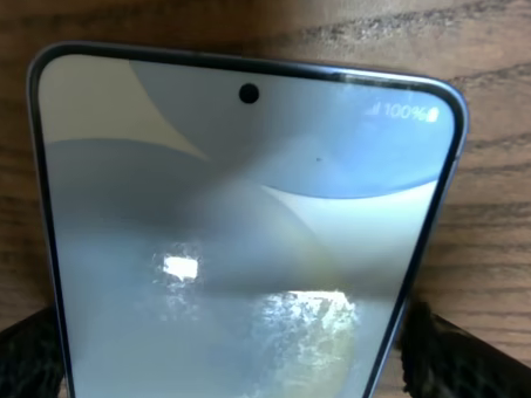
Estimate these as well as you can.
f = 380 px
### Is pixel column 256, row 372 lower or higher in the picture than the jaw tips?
lower

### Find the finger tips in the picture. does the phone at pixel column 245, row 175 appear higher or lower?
higher

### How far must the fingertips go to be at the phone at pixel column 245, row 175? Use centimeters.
4.4 centimeters

